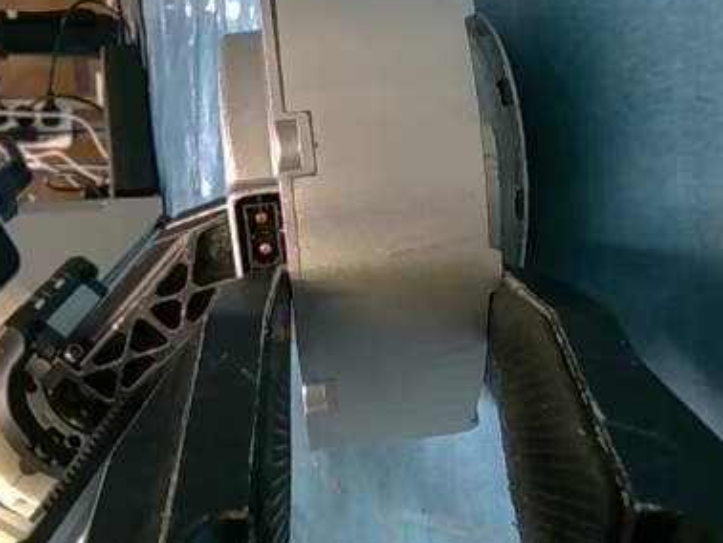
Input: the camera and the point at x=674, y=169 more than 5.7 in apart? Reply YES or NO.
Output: NO
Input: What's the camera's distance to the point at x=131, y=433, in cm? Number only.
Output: 6.8
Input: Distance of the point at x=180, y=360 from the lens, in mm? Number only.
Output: 75
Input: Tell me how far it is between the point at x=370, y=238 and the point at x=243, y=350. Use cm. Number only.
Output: 2.3
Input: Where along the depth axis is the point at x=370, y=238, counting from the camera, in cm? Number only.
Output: 9.1
